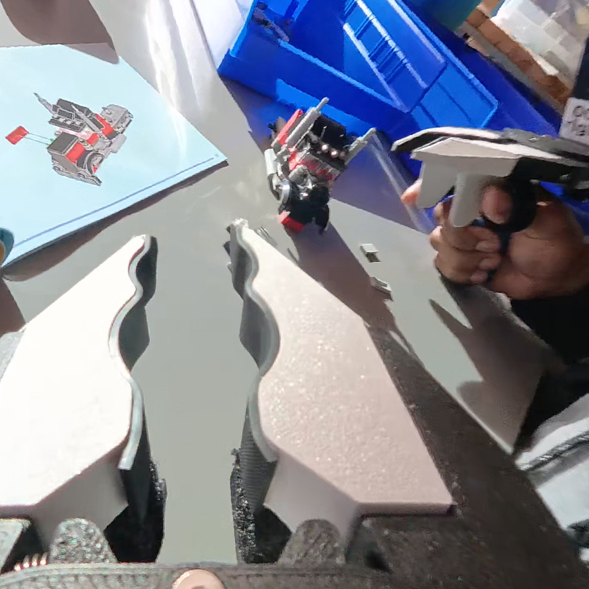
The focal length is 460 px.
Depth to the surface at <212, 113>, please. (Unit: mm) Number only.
356
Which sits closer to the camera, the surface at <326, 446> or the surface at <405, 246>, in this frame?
surface at <326, 446>
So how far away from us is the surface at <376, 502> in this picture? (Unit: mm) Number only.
68
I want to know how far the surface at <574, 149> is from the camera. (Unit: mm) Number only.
376
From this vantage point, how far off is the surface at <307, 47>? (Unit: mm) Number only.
626
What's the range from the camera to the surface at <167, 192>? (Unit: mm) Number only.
262
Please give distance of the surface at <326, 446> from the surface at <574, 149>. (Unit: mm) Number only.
376
